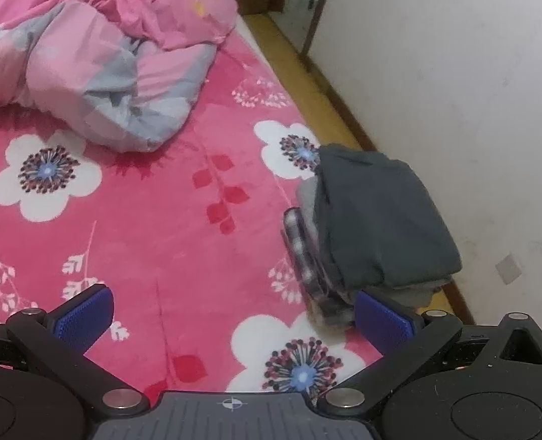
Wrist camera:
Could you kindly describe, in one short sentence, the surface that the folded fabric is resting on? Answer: It is resting on a pink, flower-patterned bed cover beside a pale wall.
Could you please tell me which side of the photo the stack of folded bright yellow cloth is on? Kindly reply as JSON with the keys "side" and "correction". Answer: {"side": "right", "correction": "The top cloth of the folded stack is dark grey, not bright yellow."}
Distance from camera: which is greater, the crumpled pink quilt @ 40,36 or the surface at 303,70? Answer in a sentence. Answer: That's the surface at 303,70.
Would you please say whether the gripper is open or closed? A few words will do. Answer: The gripper is open.
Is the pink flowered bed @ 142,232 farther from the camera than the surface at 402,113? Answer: No.
